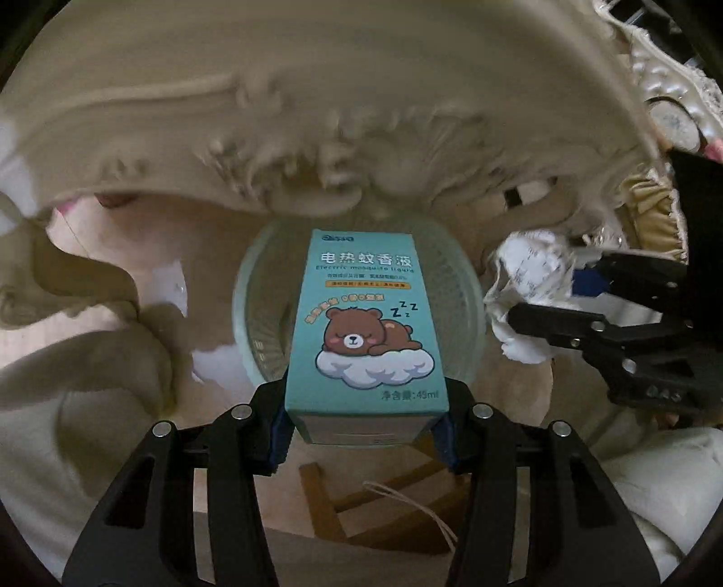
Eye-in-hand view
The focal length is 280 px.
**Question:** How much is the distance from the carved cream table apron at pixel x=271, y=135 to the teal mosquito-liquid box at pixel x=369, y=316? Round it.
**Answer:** 11 centimetres.

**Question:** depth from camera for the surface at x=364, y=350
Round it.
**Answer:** 8 centimetres.

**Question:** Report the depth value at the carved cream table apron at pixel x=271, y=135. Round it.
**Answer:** 12 centimetres.

